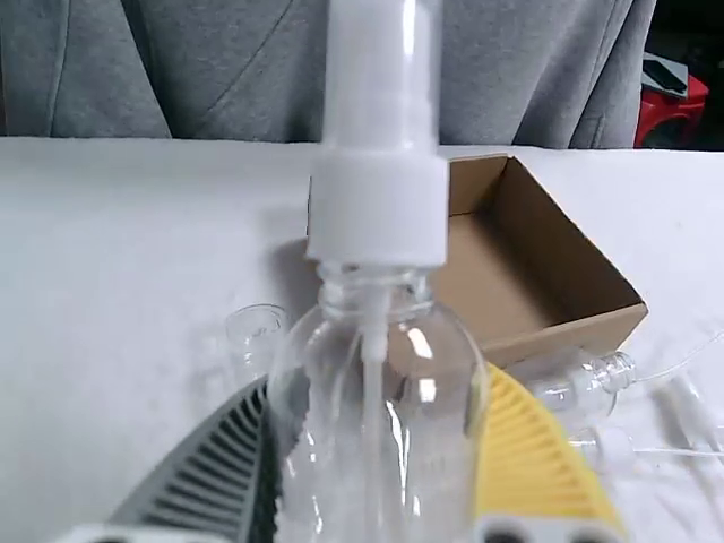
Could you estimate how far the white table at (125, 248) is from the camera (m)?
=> 0.348 m
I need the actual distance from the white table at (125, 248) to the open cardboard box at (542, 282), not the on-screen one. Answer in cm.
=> 29.2 cm
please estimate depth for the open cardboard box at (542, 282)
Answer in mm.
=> 367 mm
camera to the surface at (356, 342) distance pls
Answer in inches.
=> 4.6 in
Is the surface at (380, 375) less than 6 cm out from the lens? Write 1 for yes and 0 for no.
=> 0
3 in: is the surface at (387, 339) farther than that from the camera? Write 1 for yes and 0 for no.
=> 1
